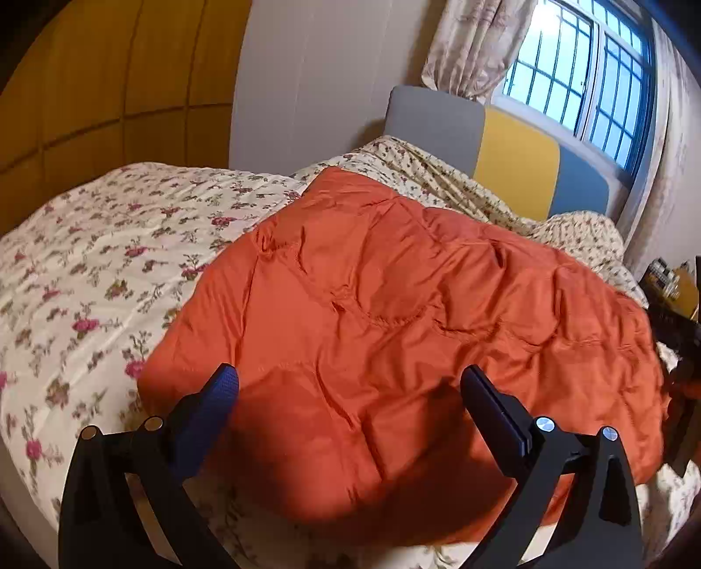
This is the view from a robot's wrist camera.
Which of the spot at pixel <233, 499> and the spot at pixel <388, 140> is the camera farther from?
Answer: The spot at pixel <388, 140>.
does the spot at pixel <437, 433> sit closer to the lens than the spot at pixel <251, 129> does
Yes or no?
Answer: Yes.
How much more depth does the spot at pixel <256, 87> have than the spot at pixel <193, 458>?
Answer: 107.2 cm.
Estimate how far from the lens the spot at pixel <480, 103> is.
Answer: 85.7 cm.
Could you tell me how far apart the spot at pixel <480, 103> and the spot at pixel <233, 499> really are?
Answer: 134.5 cm.
